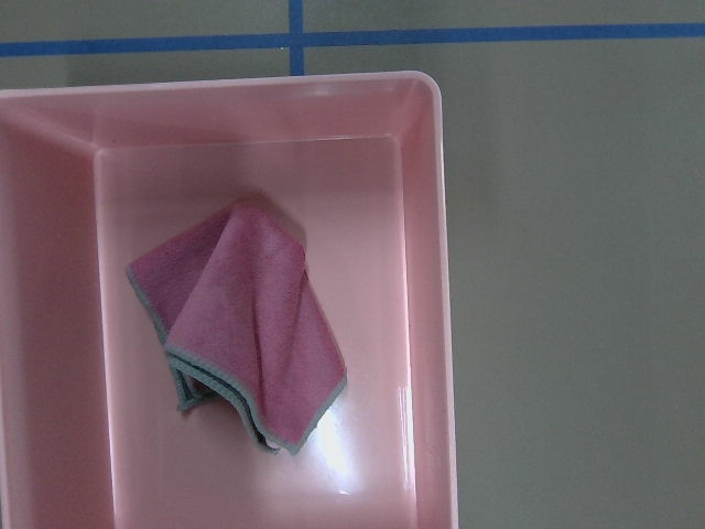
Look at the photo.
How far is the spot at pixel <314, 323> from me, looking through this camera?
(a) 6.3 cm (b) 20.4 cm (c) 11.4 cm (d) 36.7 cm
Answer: d
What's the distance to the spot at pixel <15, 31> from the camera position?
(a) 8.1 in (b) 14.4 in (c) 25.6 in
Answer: b
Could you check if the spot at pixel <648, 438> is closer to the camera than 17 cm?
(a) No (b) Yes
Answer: a
